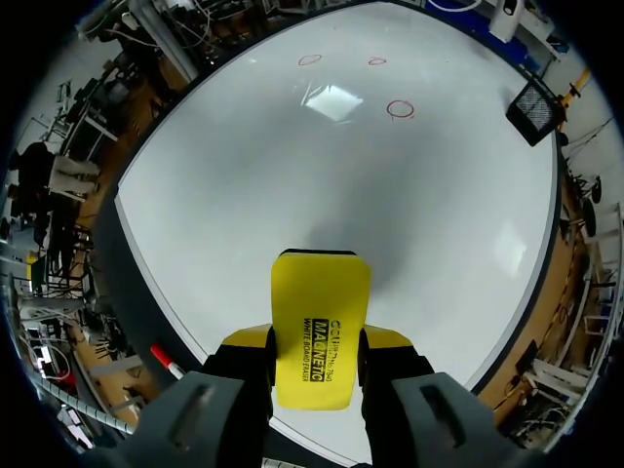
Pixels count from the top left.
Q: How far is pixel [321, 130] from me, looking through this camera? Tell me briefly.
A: About 19.6 cm from the camera.
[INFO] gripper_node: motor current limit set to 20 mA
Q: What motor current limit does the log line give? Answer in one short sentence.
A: The motor current limit is 20 mA.
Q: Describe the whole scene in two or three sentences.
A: A black gripper with yellow parts holds a yellow magnetic eraser in front of a large whiteboard with a few red ovals drawn on it. A black mesh holder is attached to the board's edge, and a red and white marker lies near another edge. Around the board is a cluttered room with a wooden-looking floor, cables and equipment.
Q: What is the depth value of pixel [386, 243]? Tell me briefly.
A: Roughly 17.0 cm.
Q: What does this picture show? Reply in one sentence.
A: It shows a gripper holding a yellow eraser in front of a whiteboard, seen through a wide-angle lens in a cluttered room.
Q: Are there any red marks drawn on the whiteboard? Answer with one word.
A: Yes
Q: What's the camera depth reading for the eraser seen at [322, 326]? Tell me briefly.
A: It's 9.2 cm away.
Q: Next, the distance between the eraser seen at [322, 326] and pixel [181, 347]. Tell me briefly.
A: Looks like 20.3 cm.
